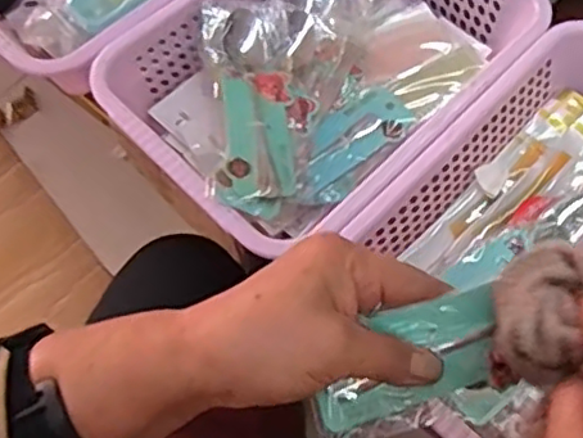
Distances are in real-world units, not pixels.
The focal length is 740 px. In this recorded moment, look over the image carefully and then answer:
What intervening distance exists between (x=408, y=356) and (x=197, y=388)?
0.098 m

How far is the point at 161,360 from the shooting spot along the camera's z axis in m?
0.327

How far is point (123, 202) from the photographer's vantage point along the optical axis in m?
1.186

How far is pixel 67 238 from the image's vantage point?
114.6 centimetres

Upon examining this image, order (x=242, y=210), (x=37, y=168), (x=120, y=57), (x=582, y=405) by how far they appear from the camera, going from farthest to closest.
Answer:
1. (x=37, y=168)
2. (x=120, y=57)
3. (x=242, y=210)
4. (x=582, y=405)

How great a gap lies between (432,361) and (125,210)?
2.940 feet

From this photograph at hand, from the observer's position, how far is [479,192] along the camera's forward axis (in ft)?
1.938

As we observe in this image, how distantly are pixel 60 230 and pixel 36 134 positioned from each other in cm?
17.2

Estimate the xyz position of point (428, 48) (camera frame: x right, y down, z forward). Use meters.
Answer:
(0.124, -0.155, 0.655)

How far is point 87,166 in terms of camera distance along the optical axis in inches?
46.56

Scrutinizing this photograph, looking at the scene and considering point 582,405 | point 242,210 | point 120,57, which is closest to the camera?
point 582,405

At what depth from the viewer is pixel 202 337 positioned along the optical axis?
32.6 centimetres

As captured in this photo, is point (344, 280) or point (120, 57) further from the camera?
point (120, 57)

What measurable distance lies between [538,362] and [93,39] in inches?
17.27

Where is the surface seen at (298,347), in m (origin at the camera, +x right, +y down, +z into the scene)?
(0.003, 0.054, 0.319)

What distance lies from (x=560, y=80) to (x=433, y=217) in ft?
0.550

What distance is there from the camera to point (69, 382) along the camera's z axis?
328 mm

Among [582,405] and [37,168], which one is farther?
[37,168]

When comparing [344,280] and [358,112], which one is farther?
[358,112]

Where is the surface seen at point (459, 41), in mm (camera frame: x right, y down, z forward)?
(154, -163, 663)

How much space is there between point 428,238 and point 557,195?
104 mm

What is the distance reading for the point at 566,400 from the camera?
32.6cm

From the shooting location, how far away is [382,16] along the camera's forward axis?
0.668 meters
